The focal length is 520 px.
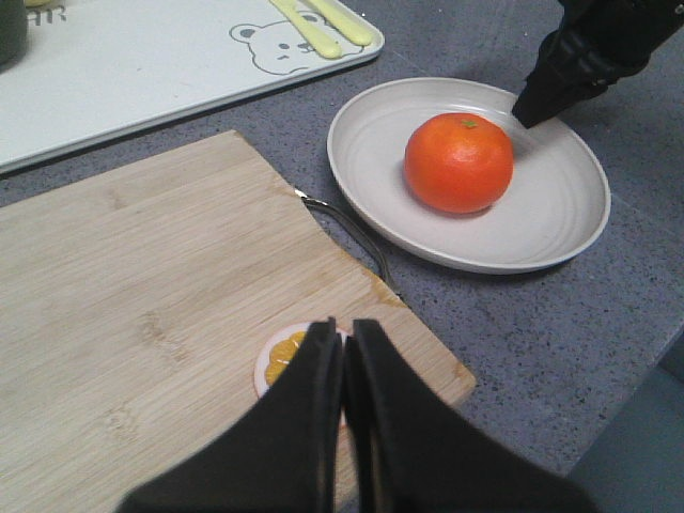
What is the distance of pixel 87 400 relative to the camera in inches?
9.37

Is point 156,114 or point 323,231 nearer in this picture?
point 323,231

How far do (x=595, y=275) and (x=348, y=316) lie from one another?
0.177 meters

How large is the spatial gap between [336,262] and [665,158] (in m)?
0.321

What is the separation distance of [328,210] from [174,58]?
0.214 meters

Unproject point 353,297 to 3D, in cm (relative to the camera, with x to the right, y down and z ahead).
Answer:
(0.6, 3.6, 29.2)

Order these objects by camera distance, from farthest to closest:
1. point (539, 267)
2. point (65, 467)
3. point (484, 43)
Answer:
point (484, 43), point (539, 267), point (65, 467)

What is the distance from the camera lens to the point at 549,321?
31.8 cm

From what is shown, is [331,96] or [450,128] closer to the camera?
[450,128]

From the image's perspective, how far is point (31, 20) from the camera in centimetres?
46.3

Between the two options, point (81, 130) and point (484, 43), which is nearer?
point (81, 130)

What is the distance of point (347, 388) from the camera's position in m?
0.115

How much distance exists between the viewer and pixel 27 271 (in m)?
0.278

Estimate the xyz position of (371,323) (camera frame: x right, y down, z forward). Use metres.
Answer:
(0.007, 0.021, 0.120)

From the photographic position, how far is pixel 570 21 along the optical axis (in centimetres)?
35.1

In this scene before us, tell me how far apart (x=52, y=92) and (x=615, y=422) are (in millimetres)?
435

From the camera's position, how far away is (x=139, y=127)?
379 mm

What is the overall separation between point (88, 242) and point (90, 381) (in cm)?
8.6

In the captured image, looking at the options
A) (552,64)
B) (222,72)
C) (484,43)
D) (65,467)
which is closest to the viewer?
(65,467)

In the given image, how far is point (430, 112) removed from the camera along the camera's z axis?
44.3 cm

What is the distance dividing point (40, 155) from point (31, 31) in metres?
0.177

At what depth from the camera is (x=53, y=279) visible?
0.277 m

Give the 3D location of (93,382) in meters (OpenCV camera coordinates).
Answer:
(-0.115, 0.069, 0.244)
